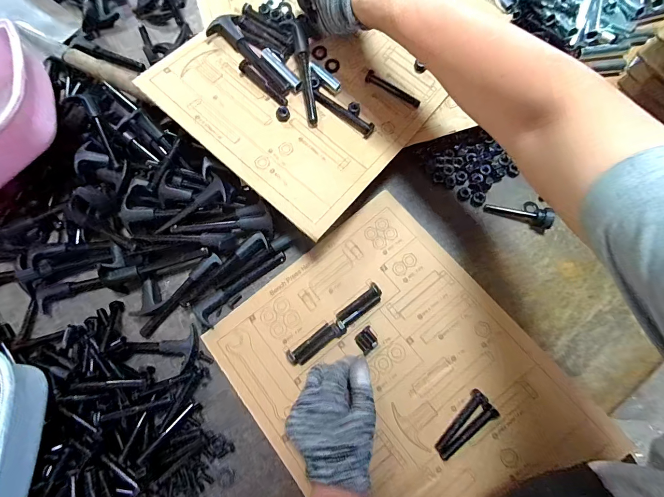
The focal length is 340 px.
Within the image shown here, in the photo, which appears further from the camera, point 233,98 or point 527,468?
point 233,98

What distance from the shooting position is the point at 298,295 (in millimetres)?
418

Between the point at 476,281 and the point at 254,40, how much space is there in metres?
0.419

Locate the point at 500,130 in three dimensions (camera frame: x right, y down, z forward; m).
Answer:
(0.144, -0.101, 0.286)

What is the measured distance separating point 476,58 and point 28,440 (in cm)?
52.4

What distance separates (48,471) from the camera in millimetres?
345

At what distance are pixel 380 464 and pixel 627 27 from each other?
0.658m

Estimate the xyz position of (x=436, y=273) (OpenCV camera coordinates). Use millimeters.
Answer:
(127, 30, 409)

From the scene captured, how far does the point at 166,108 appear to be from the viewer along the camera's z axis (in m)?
0.406

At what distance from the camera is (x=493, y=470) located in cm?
35.0

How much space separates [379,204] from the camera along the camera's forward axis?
0.439m

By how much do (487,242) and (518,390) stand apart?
17.1 centimetres

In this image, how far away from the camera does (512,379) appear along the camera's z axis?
0.373 metres

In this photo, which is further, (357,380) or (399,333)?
(399,333)

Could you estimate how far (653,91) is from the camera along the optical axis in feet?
1.142

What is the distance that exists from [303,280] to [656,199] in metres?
0.328

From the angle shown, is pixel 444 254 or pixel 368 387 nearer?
pixel 368 387

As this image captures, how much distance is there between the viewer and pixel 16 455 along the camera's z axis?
30.3 cm

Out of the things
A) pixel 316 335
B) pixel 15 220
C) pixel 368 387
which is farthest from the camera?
pixel 15 220

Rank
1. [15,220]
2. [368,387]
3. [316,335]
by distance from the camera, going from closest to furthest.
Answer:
[368,387] → [316,335] → [15,220]

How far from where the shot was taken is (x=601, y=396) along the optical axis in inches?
14.40

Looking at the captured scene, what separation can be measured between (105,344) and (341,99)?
1.346ft

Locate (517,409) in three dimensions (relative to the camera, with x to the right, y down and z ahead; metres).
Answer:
(0.203, 0.176, 0.365)
